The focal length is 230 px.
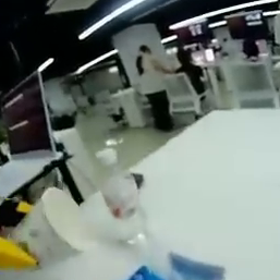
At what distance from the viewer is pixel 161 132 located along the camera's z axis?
12.208 feet

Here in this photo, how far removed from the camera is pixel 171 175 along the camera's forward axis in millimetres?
623

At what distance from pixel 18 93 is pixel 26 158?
0.715 ft

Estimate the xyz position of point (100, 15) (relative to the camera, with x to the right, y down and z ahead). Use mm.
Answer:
(-654, -2608, 4249)

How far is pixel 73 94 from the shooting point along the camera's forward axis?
5030mm

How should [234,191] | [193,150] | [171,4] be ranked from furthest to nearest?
[171,4] > [193,150] > [234,191]

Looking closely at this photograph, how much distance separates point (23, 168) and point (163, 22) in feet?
16.945

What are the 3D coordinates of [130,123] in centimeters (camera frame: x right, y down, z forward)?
(-17.6, -30.4, 429.9)

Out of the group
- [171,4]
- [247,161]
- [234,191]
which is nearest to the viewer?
[234,191]

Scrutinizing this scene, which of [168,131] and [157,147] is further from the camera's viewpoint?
[168,131]

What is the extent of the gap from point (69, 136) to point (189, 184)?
1.579 metres

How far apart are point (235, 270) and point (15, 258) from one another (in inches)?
11.43

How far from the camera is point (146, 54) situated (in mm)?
3231

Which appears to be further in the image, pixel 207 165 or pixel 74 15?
pixel 74 15

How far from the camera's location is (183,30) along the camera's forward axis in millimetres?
3432

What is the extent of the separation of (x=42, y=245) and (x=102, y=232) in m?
0.299

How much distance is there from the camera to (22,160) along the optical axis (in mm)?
700

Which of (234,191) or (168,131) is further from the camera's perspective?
(168,131)

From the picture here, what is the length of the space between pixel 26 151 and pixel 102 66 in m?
4.743

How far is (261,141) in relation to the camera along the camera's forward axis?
66.1 centimetres

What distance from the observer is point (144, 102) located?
4.095 m

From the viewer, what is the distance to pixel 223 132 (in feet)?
2.708

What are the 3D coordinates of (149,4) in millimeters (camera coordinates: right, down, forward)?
(383, -3073, 4599)
